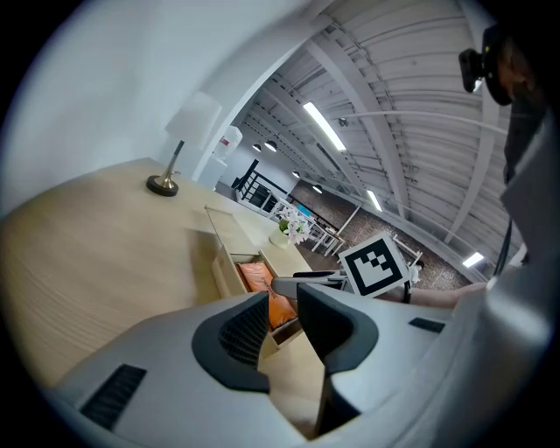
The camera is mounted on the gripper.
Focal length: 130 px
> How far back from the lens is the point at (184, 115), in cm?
29.3 centimetres.
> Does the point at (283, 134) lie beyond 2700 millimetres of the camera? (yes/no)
Yes.
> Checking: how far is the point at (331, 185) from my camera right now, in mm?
5031 millimetres.
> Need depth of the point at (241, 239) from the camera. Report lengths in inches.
14.4 inches.
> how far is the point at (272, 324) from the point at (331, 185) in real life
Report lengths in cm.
551.7 centimetres.
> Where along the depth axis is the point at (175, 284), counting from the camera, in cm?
20.0 centimetres.
